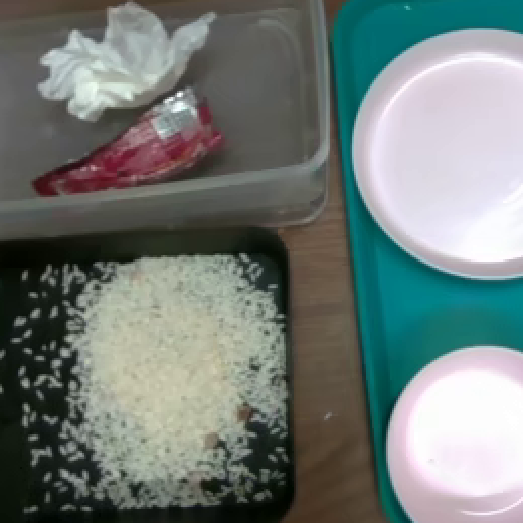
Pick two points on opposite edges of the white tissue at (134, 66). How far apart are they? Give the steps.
True size ≈ 6.0 cm
Endpoints: (106, 20), (154, 97)
Size in the image = sqrt((154 - 106)^2 + (97 - 20)^2) = 91 px
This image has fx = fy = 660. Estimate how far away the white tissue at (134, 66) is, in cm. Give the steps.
Distance from the camera = focal length * true size / size in the image = 660 * 6.0 / 91 = 43.5 cm
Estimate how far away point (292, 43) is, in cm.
51.1
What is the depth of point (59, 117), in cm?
50.5
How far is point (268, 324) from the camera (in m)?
0.454
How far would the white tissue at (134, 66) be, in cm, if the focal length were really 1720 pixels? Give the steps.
Distance from the camera = focal length * true size / size in the image = 1720 * 6.0 / 91 = 113.4 cm
